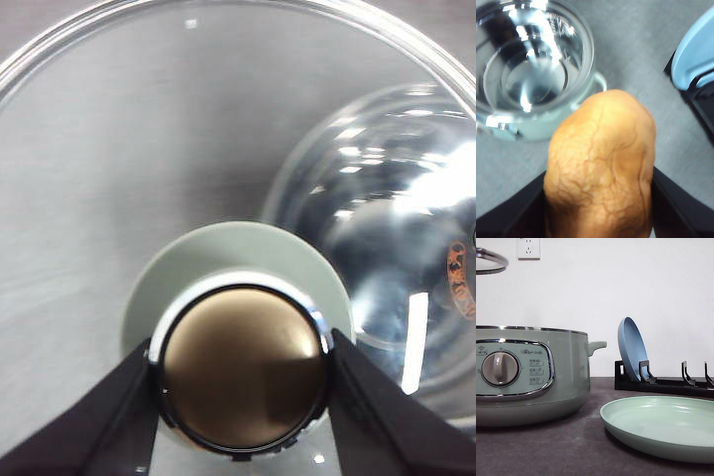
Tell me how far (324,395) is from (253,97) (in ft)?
1.292

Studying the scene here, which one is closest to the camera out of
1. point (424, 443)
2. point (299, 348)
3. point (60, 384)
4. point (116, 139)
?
point (424, 443)

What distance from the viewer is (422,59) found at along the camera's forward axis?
157 mm

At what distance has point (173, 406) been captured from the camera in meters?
0.104

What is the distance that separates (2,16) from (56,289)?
0.295 meters

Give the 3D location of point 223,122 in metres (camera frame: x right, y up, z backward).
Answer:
(-0.014, 0.116, -0.454)

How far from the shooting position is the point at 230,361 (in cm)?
10.4

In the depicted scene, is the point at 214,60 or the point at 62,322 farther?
the point at 214,60

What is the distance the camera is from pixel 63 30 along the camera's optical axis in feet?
0.484

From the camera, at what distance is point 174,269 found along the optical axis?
12.2 centimetres

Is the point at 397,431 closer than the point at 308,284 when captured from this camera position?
Yes

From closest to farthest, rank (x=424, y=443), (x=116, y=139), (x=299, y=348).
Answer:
(x=424, y=443) < (x=299, y=348) < (x=116, y=139)

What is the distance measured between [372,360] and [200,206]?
221mm

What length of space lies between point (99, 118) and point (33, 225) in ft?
0.406

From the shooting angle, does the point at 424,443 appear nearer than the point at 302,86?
Yes

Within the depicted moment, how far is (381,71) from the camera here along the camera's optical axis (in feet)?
1.514

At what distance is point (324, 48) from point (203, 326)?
434mm

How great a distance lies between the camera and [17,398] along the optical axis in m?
0.411

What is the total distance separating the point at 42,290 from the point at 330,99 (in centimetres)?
33.8

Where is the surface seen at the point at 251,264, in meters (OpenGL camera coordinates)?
(0.004, -0.007, -0.118)

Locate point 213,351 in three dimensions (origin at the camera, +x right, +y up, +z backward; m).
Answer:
(-0.006, -0.026, -0.104)

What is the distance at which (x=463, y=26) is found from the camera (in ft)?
1.538

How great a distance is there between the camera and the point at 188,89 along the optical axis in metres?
0.461
